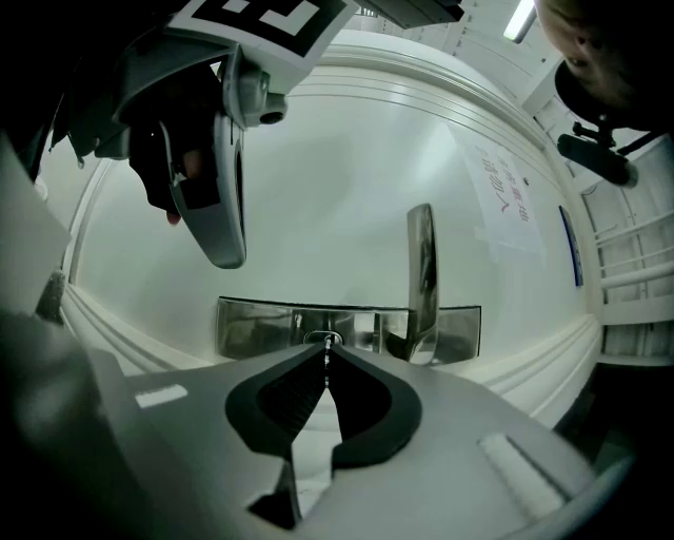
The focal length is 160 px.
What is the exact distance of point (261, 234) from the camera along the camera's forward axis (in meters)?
0.187

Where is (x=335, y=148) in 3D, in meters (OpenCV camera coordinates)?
(0.000, -0.185, 0.215)

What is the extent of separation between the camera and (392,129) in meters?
0.234

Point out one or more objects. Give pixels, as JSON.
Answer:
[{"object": "lock", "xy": [317, 339]}]

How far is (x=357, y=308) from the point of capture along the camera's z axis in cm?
17.1

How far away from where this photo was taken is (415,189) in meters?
0.204

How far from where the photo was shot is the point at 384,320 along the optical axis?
6.40 inches

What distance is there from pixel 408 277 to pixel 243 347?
8.30 inches

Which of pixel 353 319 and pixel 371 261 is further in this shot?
pixel 371 261

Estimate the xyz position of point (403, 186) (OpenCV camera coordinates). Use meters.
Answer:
(0.099, -0.115, 0.205)

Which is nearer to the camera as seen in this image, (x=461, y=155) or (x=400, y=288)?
(x=400, y=288)

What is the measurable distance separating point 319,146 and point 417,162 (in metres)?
0.160

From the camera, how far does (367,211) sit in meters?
0.195

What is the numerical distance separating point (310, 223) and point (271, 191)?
7.6 centimetres

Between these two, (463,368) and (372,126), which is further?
(372,126)

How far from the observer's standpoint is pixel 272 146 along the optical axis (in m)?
0.218

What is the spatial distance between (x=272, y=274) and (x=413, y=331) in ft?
0.511

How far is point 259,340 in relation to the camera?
159 millimetres
